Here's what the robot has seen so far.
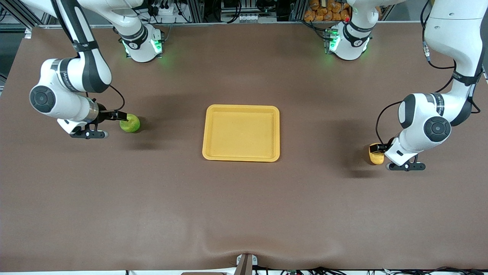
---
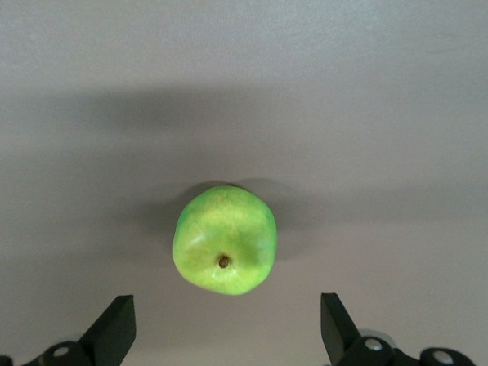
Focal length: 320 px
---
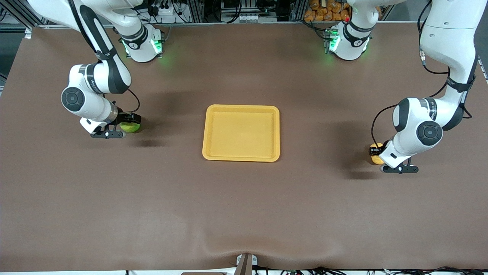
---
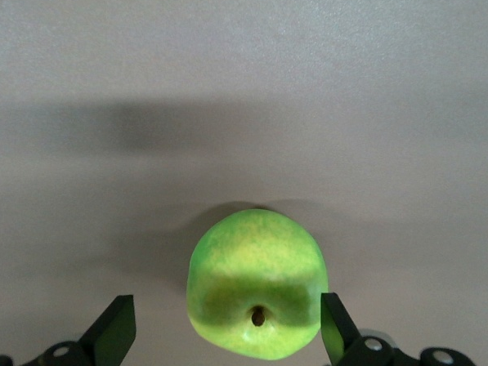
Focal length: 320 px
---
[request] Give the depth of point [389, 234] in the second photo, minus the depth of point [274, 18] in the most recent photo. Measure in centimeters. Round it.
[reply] 11 centimetres
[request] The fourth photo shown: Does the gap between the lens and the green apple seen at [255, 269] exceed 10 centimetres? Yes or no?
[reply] yes
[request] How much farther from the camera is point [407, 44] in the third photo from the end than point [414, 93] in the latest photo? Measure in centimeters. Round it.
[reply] 4 centimetres
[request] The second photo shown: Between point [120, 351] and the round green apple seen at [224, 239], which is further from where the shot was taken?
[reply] the round green apple seen at [224, 239]
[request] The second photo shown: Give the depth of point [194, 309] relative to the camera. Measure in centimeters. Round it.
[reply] 32 centimetres
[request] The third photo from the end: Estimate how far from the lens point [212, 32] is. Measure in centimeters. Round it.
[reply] 23 centimetres
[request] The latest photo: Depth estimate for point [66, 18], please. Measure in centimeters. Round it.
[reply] 17 centimetres
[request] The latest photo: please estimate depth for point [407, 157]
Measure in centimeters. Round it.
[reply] 20 centimetres
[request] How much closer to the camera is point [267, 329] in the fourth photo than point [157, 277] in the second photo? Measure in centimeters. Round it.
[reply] 15 centimetres
